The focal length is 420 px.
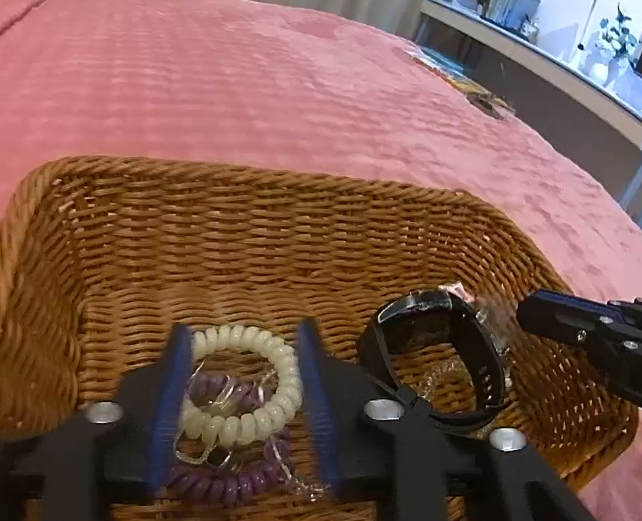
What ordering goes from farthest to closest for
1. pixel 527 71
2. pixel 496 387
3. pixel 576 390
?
pixel 527 71 → pixel 576 390 → pixel 496 387

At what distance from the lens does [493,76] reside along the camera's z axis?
1.93 m

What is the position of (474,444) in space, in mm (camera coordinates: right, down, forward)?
(35, 40, 81)

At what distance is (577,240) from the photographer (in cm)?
44.2

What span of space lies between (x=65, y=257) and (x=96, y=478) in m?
0.13

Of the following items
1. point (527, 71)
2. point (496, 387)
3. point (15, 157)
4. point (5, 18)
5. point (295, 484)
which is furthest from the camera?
point (527, 71)

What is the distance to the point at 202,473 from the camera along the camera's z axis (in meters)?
0.12

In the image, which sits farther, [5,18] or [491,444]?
[5,18]

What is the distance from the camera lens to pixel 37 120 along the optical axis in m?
0.27

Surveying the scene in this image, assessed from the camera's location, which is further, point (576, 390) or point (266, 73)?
point (266, 73)

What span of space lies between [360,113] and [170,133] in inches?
10.14

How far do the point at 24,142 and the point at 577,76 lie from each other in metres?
1.60

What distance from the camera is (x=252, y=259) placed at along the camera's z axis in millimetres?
216

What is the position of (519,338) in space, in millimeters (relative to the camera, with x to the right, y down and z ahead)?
(123, 49, 233)

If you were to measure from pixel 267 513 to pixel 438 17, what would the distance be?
2.18 metres

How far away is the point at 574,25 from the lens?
1.56m

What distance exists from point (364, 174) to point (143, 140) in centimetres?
18.8

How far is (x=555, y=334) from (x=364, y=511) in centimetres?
11.3

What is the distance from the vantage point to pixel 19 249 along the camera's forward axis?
0.386 ft

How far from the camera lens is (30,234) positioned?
0.421ft

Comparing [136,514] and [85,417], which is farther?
[136,514]

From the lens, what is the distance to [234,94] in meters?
0.42

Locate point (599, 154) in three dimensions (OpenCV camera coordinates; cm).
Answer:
(114.1, -38.5, 135.9)
